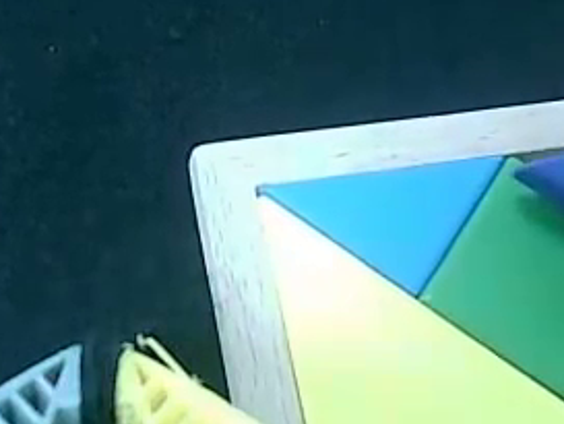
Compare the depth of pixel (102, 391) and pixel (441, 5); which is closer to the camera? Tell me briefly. Pixel (102, 391) is closer to the camera.
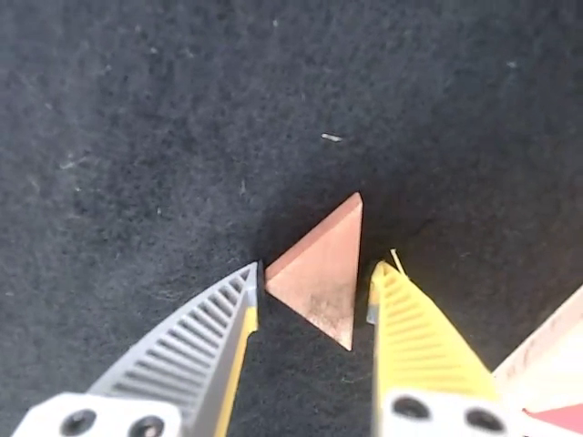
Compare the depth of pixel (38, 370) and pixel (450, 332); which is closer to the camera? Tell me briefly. Pixel (450, 332) is closer to the camera.
